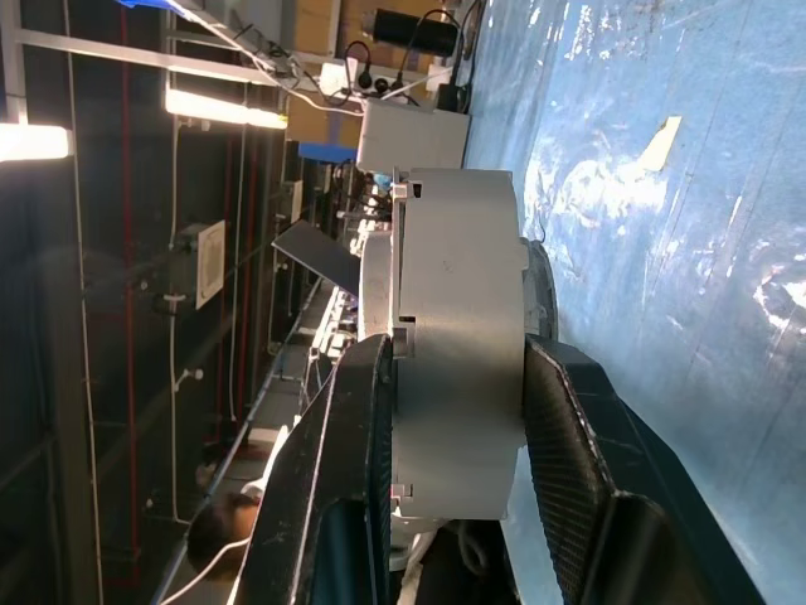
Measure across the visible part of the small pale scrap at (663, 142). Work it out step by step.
Physical span: about 2.5 cm
Edges: (646, 170), (680, 116)
Span in the image = sqrt((680 - 646)^2 + (170 - 116)^2) = 64 px
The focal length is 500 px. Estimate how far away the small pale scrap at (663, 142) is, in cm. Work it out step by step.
Distance from the camera = focal length * physical span / span in the image = 500 * 2.5 / 64 = 19.5 cm
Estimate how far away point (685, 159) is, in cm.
19.0
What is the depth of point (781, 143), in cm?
14.2
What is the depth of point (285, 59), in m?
0.991
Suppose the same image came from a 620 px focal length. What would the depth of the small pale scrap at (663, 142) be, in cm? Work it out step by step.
Distance from the camera = focal length * physical span / span in the image = 620 * 2.5 / 64 = 24.2 cm
